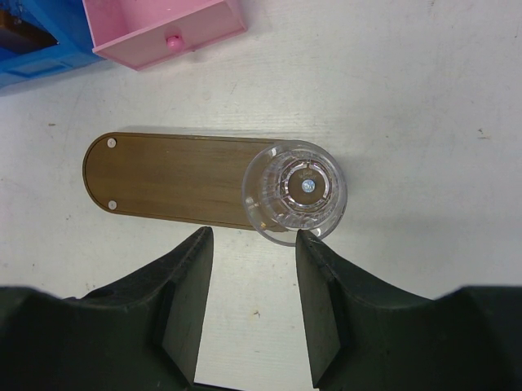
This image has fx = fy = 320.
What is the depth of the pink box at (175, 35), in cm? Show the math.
True span ≈ 15.2 cm
Edges: (91, 35), (236, 35)
Span in pixels = 236 - 91 = 145 px
Distance = focal length * true span / span in pixels = 320 * 15.2 / 145 = 33.5 cm
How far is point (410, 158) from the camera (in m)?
0.333
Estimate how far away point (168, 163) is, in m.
0.371
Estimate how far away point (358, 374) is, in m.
0.066
